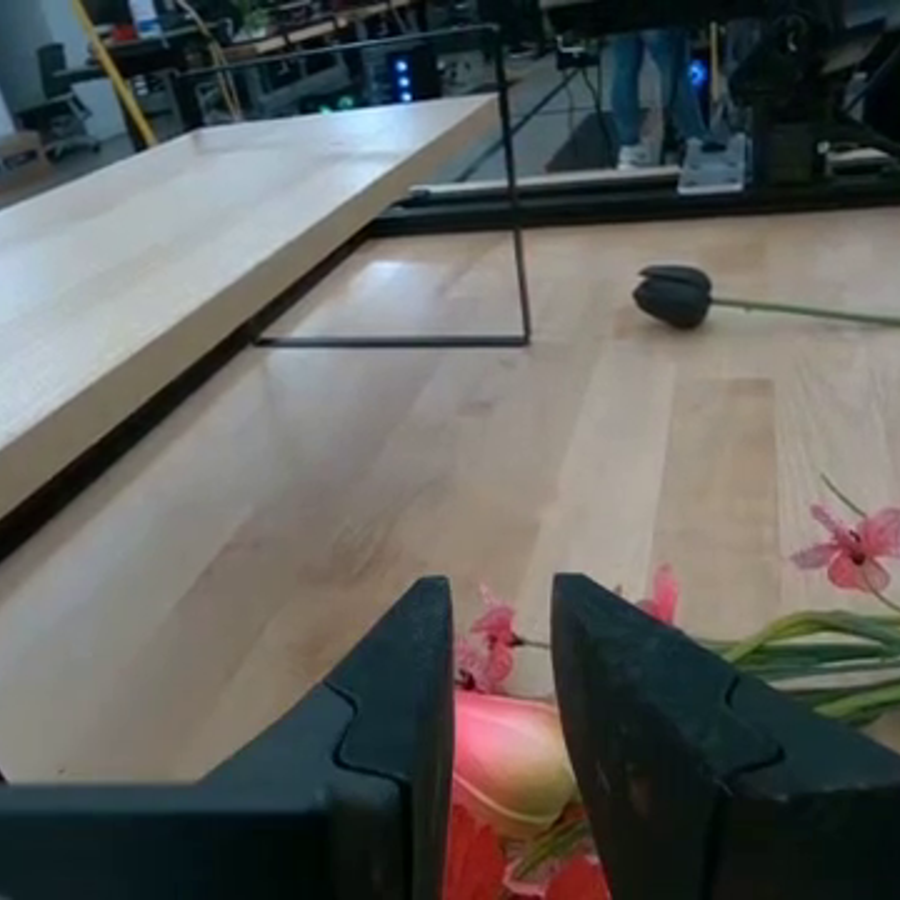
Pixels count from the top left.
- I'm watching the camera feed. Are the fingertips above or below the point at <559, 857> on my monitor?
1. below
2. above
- 2
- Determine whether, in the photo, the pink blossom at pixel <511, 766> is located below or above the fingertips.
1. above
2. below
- 2
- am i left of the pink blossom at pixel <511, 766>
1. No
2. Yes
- 2
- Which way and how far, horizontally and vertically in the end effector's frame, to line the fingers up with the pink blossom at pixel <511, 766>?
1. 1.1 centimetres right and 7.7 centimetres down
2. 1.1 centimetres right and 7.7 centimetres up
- 1
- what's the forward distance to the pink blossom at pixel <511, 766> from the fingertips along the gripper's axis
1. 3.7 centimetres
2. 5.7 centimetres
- 2
